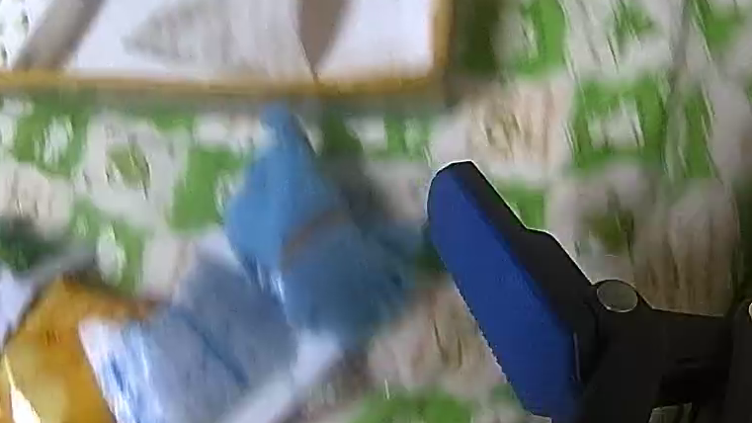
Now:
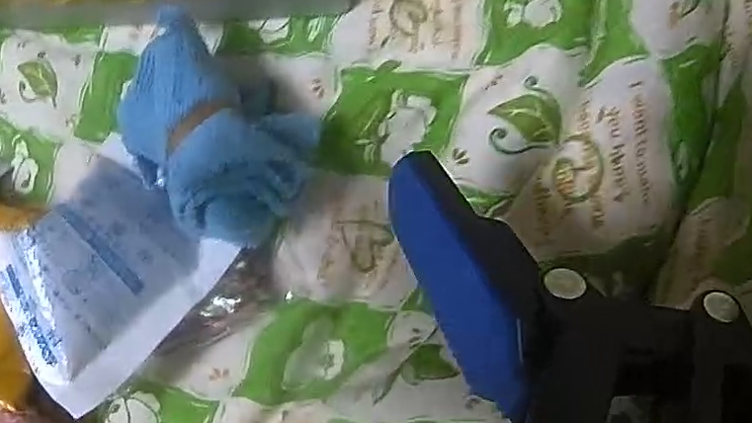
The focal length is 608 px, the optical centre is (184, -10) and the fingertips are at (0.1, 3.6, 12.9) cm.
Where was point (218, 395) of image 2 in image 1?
out of view
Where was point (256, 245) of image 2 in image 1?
[355, 341]
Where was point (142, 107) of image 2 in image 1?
[254, 211]
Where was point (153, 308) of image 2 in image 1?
[256, 401]
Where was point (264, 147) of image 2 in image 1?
[378, 256]
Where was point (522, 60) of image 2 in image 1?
[604, 175]
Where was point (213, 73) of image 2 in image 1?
[324, 181]
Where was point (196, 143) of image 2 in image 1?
[311, 251]
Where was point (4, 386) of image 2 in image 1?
out of view
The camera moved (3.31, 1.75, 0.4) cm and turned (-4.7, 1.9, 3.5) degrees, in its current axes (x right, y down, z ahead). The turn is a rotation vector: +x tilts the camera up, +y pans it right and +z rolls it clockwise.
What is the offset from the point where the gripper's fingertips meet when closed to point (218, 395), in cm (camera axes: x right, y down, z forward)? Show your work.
Same point in image 1: out of view, so can't triangulate
Depth ≈ 15.3 cm
Right of the camera ≈ 1.0 cm
Down from the camera ≈ 12.2 cm
Offset = (right, down, depth) - fingertips = (1.0, 12.2, 15.3) - (0.1, 3.6, 12.9) = (0.9, 8.6, 2.4) cm
Between the fingers? no
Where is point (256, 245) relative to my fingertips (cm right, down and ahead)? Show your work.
Same point in image 1: (355, 341)
Lens distortion: too large to triangulate
Depth ≈ 15.6 cm
Right of the camera ≈ 2.0 cm
Down from the camera ≈ 7.0 cm
Offset = (right, down, depth) - fingertips = (2.0, 7.0, 15.6) - (0.1, 3.6, 12.9) = (1.9, 3.4, 2.7) cm
Between the fingers? no
